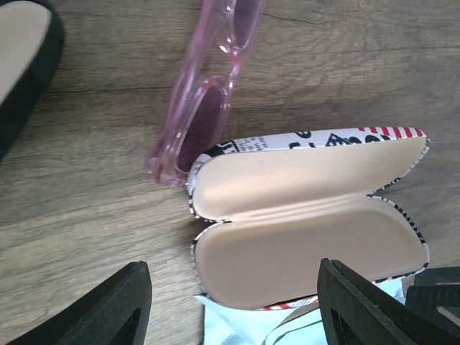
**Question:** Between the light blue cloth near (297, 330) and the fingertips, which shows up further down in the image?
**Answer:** the light blue cloth near (297, 330)

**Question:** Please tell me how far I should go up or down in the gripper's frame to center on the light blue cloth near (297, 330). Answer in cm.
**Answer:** 13.1 cm down

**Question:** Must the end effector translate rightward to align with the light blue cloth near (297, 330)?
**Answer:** yes

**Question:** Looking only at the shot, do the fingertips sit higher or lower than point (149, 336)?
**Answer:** higher

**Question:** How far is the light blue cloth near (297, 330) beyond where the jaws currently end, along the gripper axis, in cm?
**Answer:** about 7.5 cm

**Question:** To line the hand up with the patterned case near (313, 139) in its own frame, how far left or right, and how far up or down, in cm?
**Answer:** 4.3 cm to the right; 2.5 cm up

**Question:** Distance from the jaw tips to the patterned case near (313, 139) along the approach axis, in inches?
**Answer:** about 2.9 in

